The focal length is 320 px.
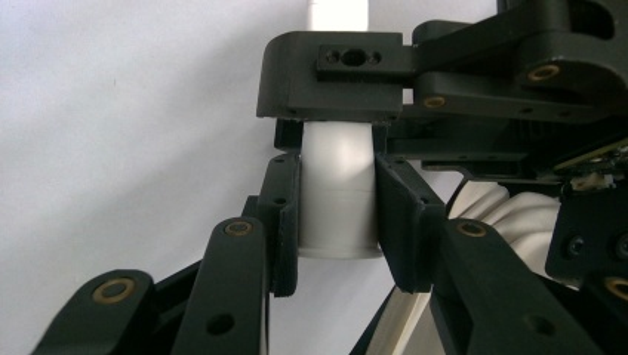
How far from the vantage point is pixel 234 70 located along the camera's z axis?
0.15 metres

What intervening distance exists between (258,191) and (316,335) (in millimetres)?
77

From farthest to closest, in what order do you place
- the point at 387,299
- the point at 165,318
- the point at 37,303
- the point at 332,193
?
the point at 387,299 → the point at 37,303 → the point at 332,193 → the point at 165,318

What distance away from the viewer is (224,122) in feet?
0.48

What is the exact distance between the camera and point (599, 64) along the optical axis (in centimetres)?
6.1

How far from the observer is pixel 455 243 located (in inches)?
2.46

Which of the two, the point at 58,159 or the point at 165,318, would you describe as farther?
the point at 58,159

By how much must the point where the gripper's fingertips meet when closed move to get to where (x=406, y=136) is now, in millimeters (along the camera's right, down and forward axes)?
(27, -18, 15)

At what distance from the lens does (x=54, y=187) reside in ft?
0.38

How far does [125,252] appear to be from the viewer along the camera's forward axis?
12.3 cm

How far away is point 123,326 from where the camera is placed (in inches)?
1.92

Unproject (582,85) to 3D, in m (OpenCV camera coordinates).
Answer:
(0.057, -0.020, 0.067)

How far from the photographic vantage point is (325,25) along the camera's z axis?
0.10m

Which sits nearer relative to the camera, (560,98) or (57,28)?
(560,98)

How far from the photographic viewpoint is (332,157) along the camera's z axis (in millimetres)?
86

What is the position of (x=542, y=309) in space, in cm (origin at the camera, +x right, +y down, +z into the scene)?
(3.5, 2.0, 4.8)

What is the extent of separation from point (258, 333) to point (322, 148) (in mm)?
53

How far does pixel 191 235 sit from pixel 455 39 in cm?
11.9

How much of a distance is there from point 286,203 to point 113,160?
0.09 m

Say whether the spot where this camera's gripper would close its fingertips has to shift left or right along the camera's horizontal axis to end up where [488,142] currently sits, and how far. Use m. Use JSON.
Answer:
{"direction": "right", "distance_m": 0.053}

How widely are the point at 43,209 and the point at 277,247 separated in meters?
0.10

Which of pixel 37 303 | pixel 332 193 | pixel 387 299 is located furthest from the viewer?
pixel 387 299

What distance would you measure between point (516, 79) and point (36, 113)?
0.15 metres

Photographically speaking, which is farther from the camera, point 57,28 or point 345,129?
point 57,28

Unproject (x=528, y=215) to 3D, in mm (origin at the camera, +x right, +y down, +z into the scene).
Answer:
(184, 32, 274)

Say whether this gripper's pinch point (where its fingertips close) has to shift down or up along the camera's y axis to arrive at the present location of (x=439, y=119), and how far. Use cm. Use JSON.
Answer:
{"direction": "up", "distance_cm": 2.5}

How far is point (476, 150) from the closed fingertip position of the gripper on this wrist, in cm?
5.0
